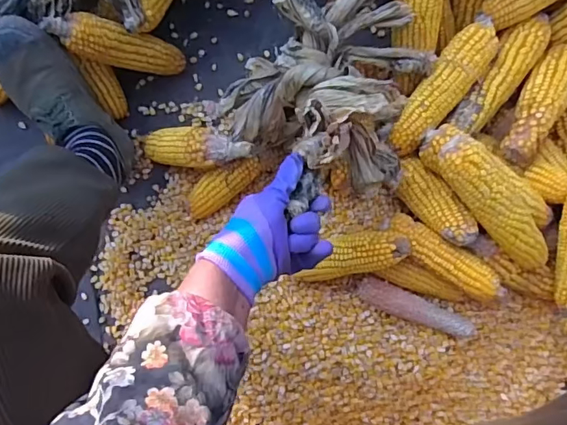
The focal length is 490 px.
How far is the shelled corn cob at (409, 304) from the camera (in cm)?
66.4
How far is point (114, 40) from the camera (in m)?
0.67
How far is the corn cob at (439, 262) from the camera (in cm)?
62.6
